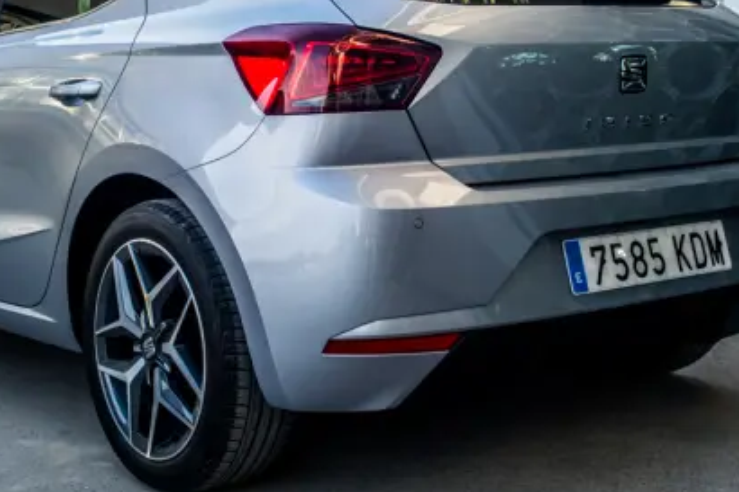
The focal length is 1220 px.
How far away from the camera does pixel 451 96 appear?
262 cm

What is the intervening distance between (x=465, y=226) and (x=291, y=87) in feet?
1.55

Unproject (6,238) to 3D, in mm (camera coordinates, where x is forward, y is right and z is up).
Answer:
(3493, -1058, 19)

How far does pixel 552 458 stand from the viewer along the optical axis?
322 cm

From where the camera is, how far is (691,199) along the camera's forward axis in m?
2.93

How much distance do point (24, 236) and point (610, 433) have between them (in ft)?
5.63

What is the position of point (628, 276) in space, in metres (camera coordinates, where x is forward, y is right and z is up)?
(2.79, 0.58, -0.07)

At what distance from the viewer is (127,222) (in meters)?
2.98

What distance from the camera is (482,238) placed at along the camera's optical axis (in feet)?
8.49

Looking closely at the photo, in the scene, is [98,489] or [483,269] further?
[98,489]

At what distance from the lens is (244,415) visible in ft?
9.14

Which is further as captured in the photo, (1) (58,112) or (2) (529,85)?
(1) (58,112)

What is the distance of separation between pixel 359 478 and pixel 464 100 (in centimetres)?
105

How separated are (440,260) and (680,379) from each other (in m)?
1.67

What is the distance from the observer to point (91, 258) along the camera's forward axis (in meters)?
3.32

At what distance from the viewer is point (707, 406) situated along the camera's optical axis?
367 cm

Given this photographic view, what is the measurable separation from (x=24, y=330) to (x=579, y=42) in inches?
71.2

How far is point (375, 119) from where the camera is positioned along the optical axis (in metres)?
2.57

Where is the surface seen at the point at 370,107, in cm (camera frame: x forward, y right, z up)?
(257, 0, 29)

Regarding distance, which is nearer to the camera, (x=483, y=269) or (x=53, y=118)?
(x=483, y=269)

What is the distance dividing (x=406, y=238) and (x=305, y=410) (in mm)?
449
